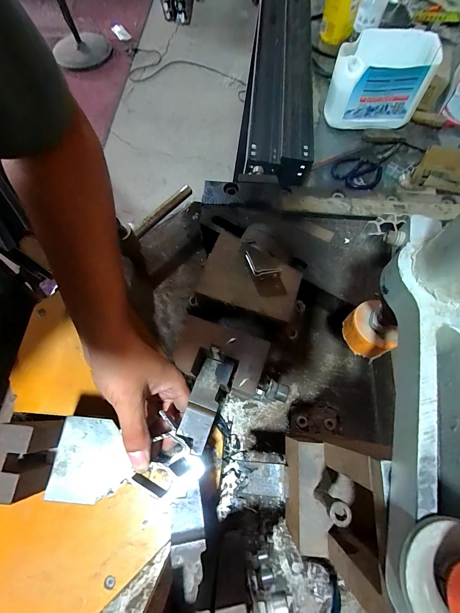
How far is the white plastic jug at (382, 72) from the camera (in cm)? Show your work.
Opposite edges: (331, 78), (433, 78)
True size ≈ 23.1 cm
Size in pixels = 433 − 331 = 102 px
Focal length ≈ 280 px
Depth = focal length × true size ÷ size in pixels = 280 × 23.1 ÷ 102 = 63.4 cm
